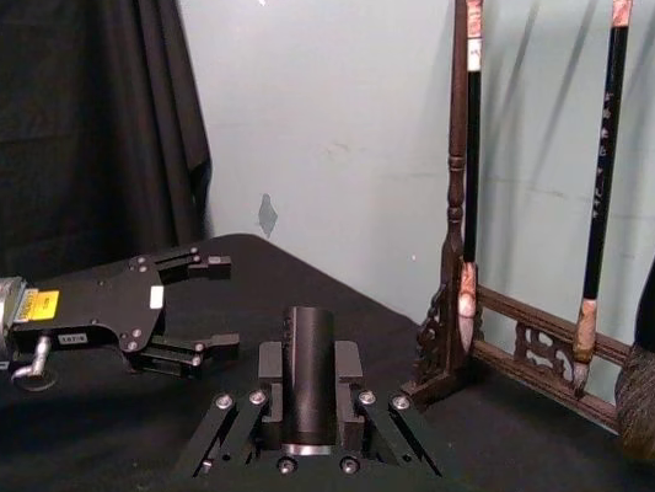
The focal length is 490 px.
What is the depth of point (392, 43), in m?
0.48
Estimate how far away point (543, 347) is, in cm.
33.1
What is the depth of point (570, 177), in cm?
35.1
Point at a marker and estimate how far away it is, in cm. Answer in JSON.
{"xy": [307, 367], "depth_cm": 14.4}
